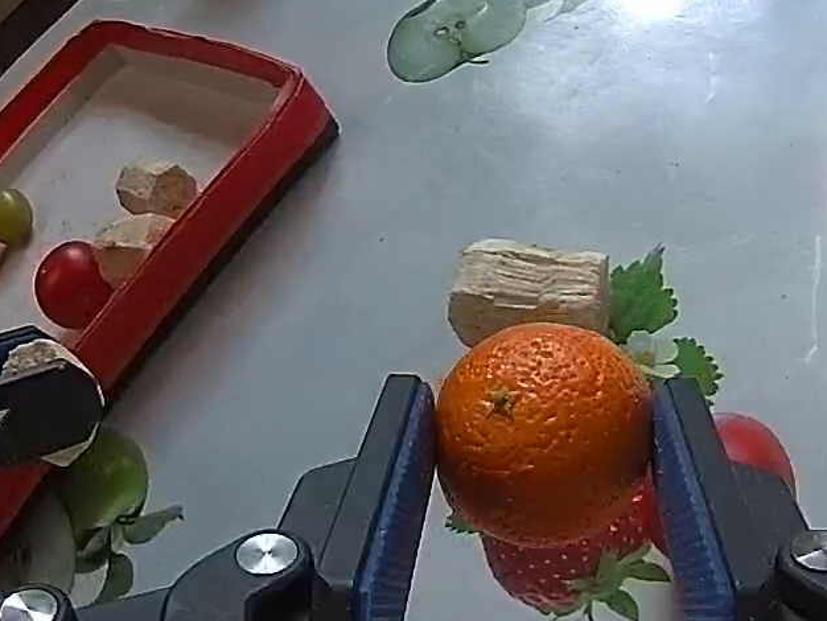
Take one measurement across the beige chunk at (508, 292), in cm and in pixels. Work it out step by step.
True span ≈ 3.8 cm
Edges: (451, 292), (607, 292)
Apparent span = 607 − 451 = 156 px
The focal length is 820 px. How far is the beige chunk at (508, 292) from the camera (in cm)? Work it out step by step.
Distance = focal length × true span / apparent span = 820 × 3.8 / 156 = 20.0 cm
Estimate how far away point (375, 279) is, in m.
0.24
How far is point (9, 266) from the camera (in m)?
0.31
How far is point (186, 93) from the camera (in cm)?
35.5
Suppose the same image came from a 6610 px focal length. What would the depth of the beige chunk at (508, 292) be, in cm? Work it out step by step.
Distance = focal length × true span / apparent span = 6610 × 3.8 / 156 = 161.0 cm
